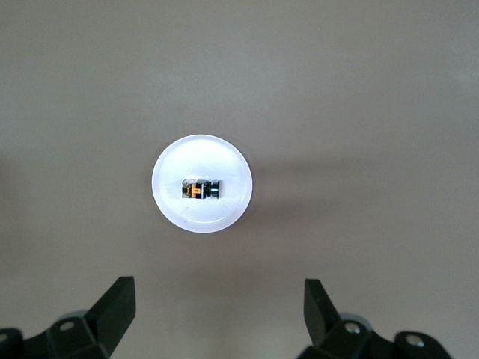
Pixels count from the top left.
### Gripper needs to go left or right to reach the white plate at (197, 156)?
left

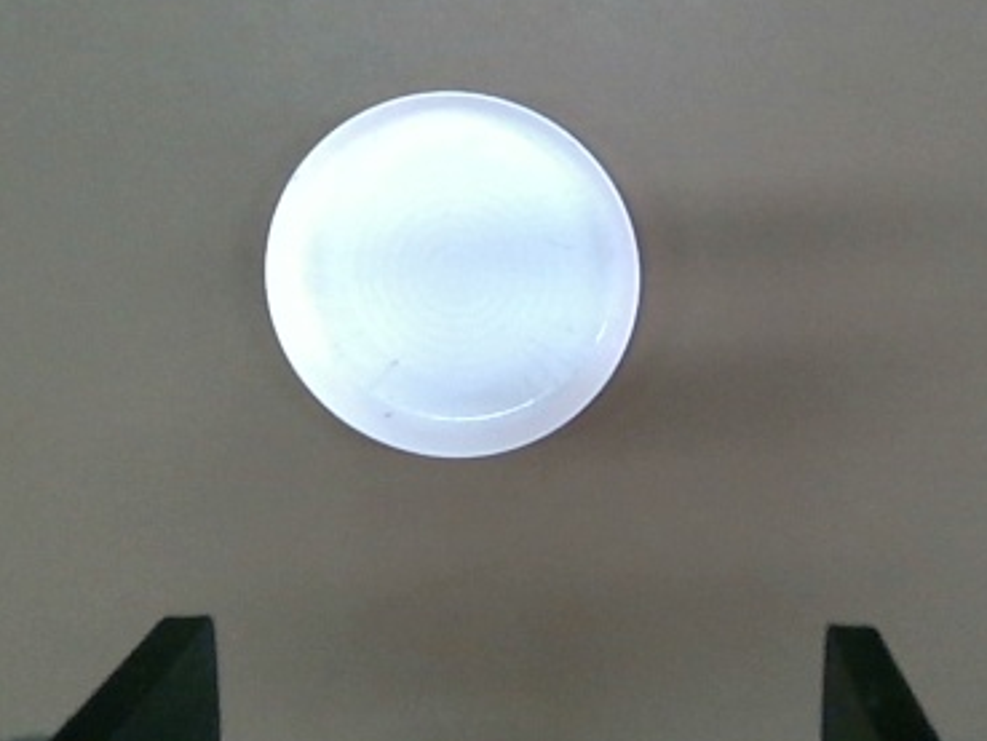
### Gripper needs to go left or right to reach the white plate at (450, 255)?
left

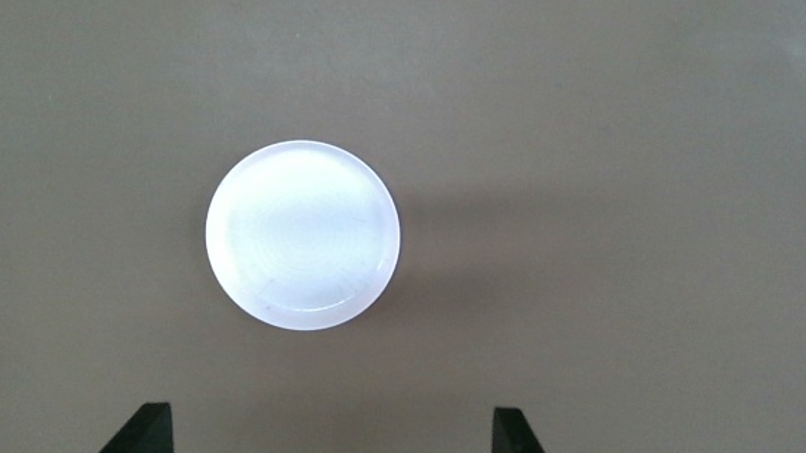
### Gripper needs to go left or right to reach the white plate at (302, 218)?
left

